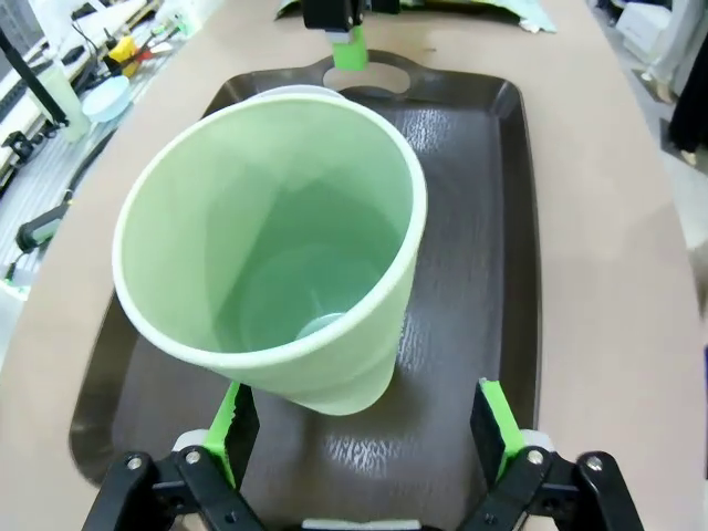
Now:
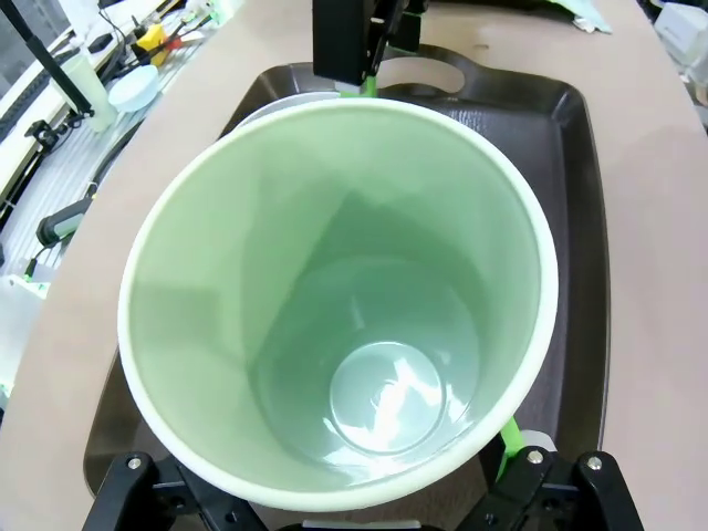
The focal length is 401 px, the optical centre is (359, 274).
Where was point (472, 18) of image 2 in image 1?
[423, 24]
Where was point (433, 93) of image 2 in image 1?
[383, 94]
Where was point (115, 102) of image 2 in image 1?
[89, 112]
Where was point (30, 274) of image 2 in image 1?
[10, 279]
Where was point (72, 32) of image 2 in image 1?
[46, 44]
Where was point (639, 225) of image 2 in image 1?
[575, 204]
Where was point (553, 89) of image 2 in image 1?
[491, 84]
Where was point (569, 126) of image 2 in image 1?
[507, 118]
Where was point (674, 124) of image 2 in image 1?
[614, 113]
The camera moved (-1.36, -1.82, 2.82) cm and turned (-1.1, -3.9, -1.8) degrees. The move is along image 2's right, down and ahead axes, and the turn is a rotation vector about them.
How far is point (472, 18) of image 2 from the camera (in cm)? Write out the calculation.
In image 1: (423, 24)
Lens distortion: too large to triangulate
Estimated depth ≈ 38.6 cm
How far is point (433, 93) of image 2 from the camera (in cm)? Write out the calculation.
In image 1: (383, 94)
Lens distortion: too large to triangulate
Estimated depth ≈ 32.0 cm
